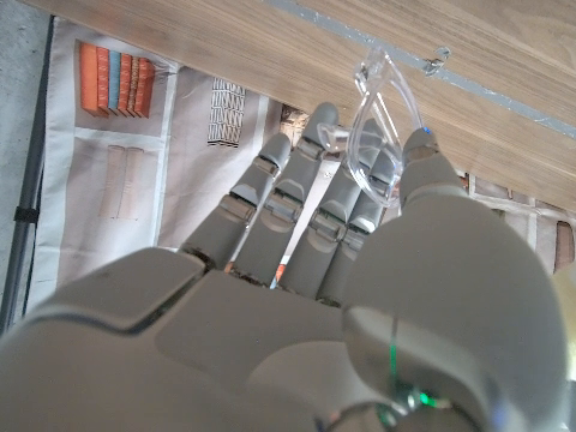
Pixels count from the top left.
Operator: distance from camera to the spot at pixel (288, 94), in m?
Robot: 0.506 m.
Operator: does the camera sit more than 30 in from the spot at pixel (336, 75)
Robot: No.
